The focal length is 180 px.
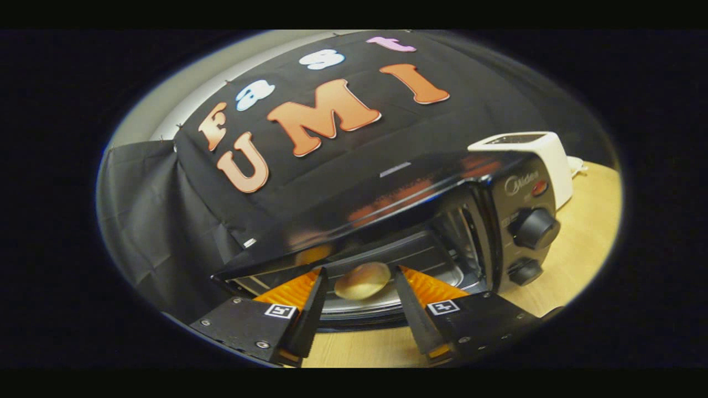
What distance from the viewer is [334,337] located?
0.533ft

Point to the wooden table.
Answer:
[581, 249]

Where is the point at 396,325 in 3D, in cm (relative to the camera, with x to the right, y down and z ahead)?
(4.0, 14.4, 14.8)

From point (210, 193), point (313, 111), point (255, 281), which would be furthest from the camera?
point (210, 193)

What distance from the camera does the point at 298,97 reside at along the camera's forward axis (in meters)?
0.553

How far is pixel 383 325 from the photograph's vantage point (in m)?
0.154

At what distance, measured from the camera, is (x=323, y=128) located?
1.990 feet

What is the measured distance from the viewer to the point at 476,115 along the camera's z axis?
535 millimetres

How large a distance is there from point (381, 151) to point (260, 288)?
0.609m

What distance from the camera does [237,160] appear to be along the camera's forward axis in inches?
26.00

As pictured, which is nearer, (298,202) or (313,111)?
(313,111)

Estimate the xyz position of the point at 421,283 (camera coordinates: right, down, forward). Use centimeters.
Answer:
(4.2, 6.0, 10.6)

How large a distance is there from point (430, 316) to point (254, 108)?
2.879 feet

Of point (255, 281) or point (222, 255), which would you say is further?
point (222, 255)

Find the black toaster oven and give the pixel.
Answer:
(387, 193)

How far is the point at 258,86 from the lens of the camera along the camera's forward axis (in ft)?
1.718

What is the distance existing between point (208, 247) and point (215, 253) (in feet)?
0.176

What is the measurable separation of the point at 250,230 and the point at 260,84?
821 millimetres

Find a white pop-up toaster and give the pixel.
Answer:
(531, 149)

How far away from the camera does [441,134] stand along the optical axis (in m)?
0.591
